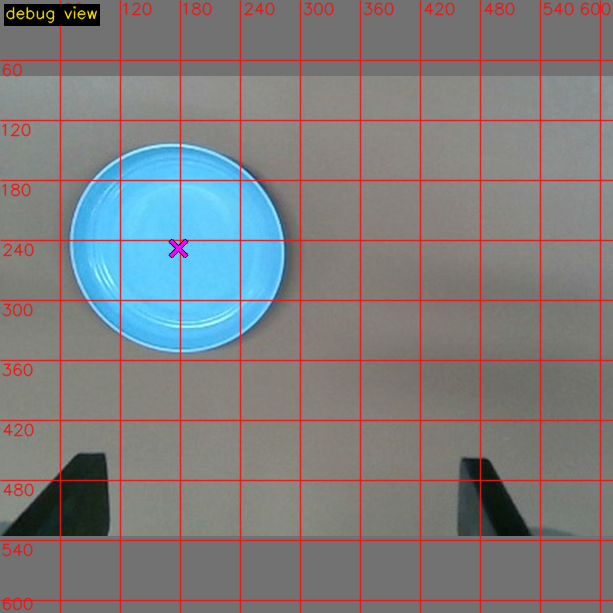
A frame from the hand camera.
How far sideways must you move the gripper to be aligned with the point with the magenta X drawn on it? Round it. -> left 13 centimetres
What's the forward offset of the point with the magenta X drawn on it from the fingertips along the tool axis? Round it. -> around 41 centimetres
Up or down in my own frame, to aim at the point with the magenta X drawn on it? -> up
